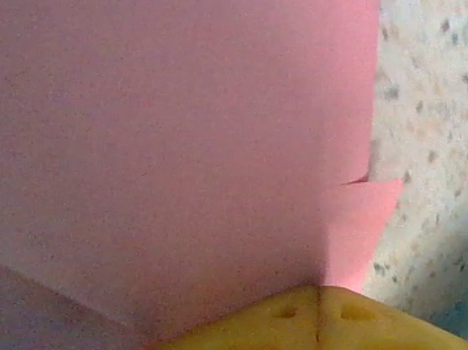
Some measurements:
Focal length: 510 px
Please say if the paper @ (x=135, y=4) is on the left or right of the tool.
Left
